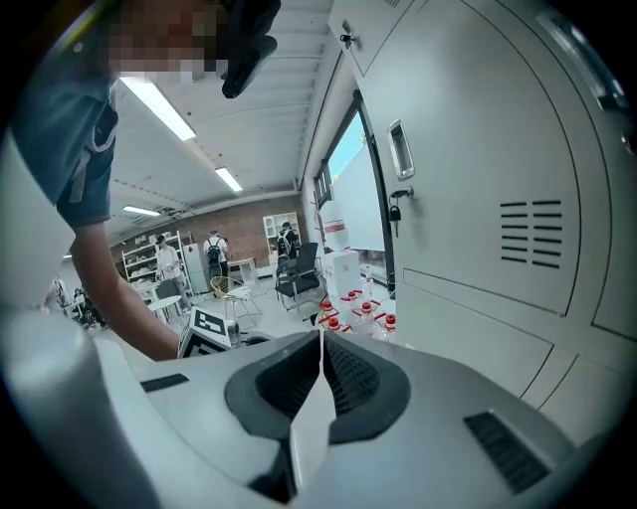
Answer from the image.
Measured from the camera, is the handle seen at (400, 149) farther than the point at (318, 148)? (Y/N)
N.
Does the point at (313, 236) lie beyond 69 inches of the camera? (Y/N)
Y.
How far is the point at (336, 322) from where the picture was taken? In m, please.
Approx. 0.94 meters.
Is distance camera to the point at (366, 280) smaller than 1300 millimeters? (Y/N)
N.
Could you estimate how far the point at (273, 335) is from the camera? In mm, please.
Approx. 1721 millimeters.
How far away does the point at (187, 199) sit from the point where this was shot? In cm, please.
Approx. 359 centimeters.
